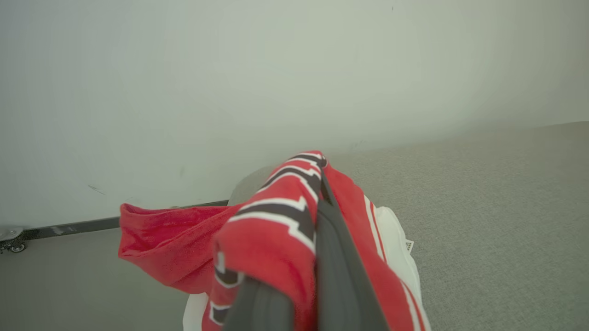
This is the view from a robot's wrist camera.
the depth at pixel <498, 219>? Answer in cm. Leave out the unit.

31.2

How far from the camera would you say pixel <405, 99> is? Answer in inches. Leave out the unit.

25.8

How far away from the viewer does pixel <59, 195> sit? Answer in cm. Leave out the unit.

67.9

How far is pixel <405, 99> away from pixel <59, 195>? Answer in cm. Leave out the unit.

109.3

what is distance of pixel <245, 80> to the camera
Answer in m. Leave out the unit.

0.567

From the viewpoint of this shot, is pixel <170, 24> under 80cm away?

yes

